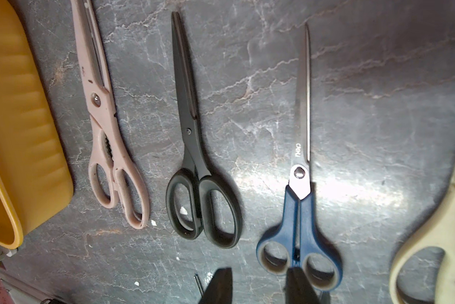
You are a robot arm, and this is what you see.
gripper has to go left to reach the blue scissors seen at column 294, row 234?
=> Nope
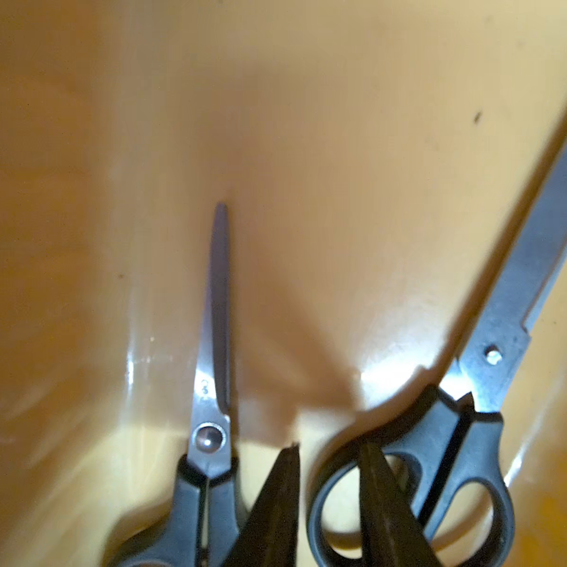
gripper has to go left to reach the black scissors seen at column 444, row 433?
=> Nope
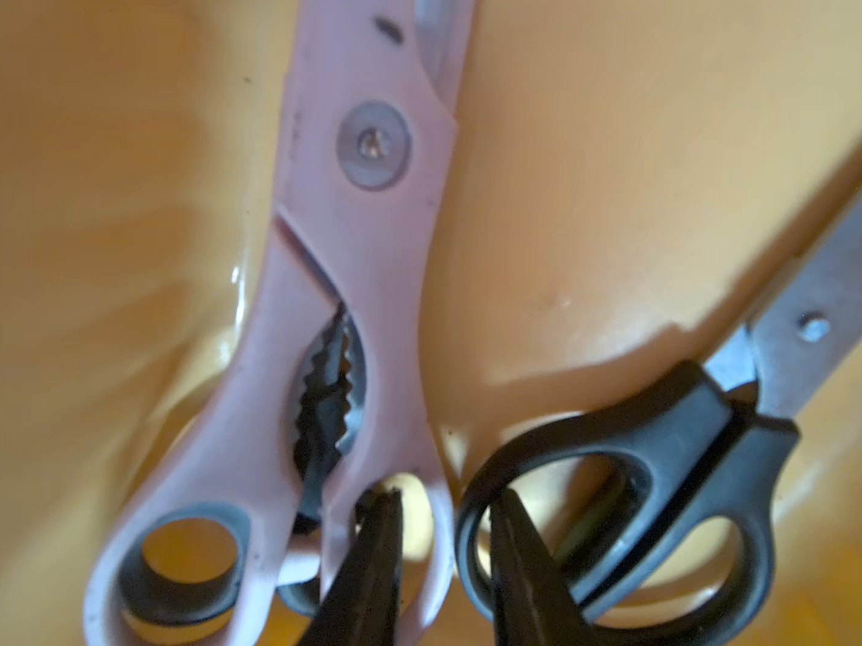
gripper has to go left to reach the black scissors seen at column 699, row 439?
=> Nope
